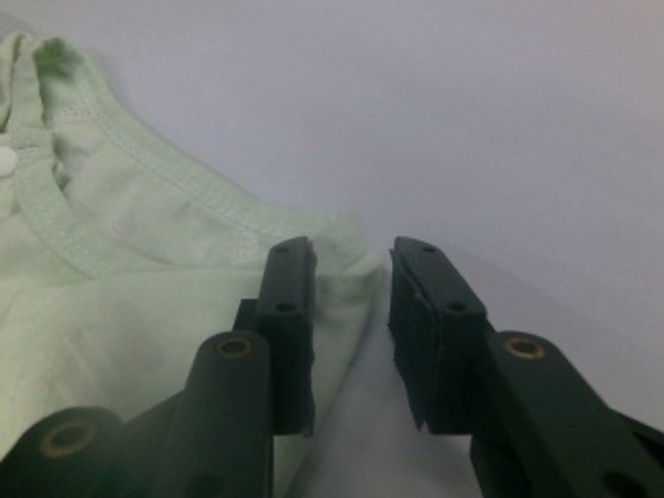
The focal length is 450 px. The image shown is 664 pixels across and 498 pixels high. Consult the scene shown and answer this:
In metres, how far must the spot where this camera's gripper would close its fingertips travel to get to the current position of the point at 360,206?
0.022

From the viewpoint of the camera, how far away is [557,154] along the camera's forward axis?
13.1 centimetres

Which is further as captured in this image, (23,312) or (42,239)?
(42,239)

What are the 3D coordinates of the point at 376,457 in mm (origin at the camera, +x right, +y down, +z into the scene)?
(10, 45, 98)

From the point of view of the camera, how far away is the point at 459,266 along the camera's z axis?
0.117m

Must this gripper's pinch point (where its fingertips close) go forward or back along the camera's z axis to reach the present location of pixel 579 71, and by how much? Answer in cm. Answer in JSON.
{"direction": "forward", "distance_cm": 3.2}

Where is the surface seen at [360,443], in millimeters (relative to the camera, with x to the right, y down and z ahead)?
(6, 42, 99)

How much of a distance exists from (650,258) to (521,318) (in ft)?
0.124

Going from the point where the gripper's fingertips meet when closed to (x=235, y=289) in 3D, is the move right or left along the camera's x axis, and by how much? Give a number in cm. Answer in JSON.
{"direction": "left", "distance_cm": 2.3}

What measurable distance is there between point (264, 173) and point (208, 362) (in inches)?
3.03

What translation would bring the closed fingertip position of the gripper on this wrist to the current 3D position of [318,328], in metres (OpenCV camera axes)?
(-0.006, 0.009, -0.024)

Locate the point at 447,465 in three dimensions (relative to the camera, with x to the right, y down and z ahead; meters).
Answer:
(0.024, 0.046, 0.097)

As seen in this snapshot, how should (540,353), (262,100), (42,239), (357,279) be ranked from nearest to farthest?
(540,353), (357,279), (42,239), (262,100)

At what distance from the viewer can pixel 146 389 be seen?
0.080 meters

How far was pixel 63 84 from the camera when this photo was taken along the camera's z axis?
0.455 feet

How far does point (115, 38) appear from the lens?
0.156 meters

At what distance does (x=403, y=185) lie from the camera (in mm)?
127

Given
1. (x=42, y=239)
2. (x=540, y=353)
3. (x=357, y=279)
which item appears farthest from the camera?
(x=42, y=239)

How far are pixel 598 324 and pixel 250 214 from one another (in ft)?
0.298

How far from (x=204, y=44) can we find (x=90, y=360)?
11.8 centimetres

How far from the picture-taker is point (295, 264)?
83 millimetres

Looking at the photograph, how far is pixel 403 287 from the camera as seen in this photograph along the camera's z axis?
0.085 m

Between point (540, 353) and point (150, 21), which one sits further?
point (150, 21)

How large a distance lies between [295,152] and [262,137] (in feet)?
0.039

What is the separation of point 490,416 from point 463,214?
0.067 m

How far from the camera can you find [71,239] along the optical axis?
4.61 inches
